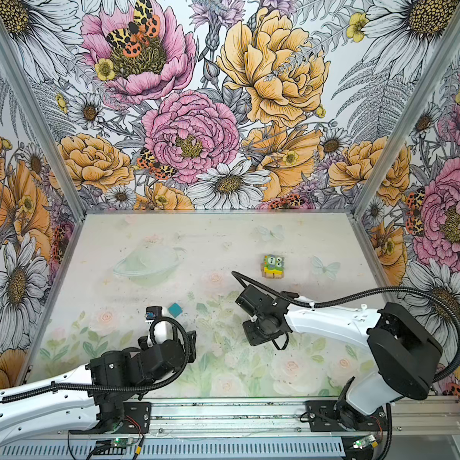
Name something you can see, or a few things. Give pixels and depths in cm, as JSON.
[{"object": "teal cube block", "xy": [175, 309], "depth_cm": 93.4}]
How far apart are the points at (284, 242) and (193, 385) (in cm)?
61.7
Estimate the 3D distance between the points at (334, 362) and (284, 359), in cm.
14.7
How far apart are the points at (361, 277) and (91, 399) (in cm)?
93.2
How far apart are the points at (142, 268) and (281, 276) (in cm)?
50.1
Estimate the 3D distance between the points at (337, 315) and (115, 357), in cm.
42.4
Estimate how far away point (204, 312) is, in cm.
94.8
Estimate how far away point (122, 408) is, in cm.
67.1
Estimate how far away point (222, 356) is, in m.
0.857
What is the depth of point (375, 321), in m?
0.487
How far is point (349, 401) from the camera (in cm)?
64.2
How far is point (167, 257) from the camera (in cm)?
109.3
